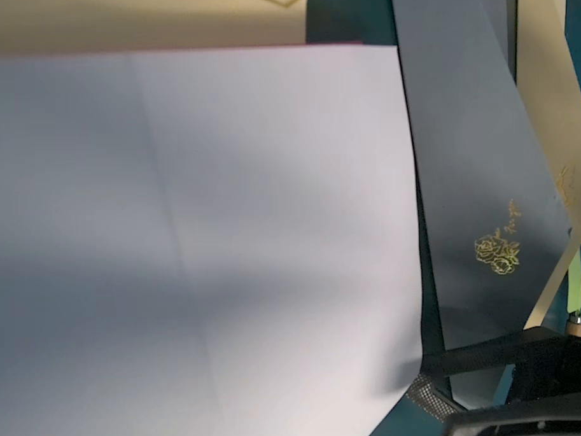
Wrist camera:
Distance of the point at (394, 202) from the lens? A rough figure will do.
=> The distance between the lens and the point at (394, 202) is 6 in.
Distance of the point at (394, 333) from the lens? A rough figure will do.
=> The distance between the lens and the point at (394, 333) is 6 in.
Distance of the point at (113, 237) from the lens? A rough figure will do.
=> The distance between the lens and the point at (113, 237) is 3 in.
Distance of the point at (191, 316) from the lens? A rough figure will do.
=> The distance between the lens and the point at (191, 316) is 4 in.
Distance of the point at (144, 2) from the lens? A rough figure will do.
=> The distance between the lens and the point at (144, 2) is 3 in.
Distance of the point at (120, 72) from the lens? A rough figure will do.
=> The distance between the lens and the point at (120, 72) is 3 in.
